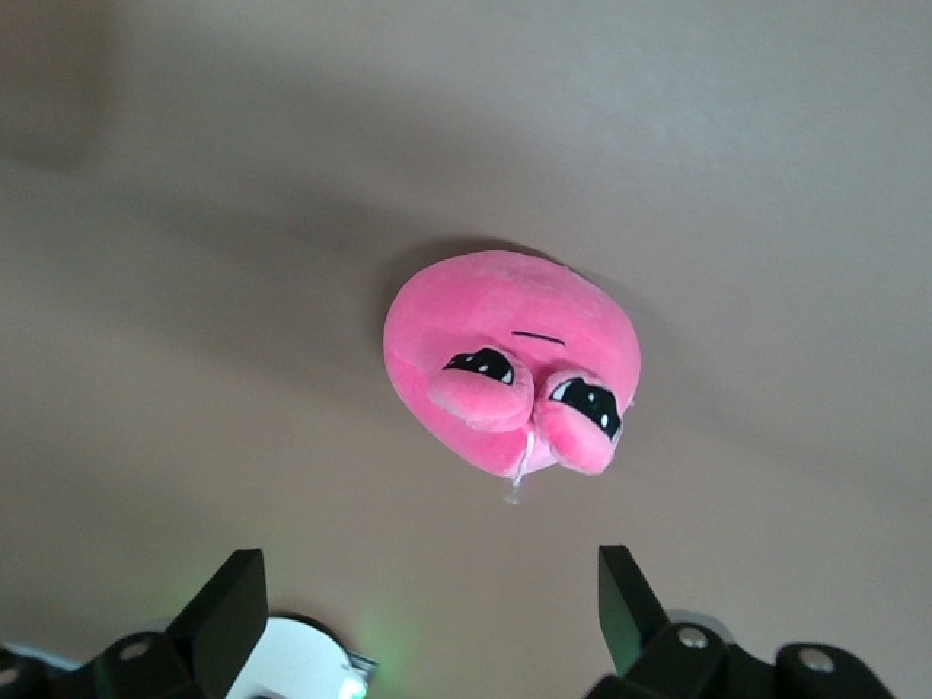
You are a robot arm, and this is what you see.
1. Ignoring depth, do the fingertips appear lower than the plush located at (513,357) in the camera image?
yes
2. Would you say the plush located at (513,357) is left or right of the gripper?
right
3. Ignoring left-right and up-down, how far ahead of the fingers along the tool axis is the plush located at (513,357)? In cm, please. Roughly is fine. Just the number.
17
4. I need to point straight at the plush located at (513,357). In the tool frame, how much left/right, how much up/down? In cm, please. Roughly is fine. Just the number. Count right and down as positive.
(4, -4)
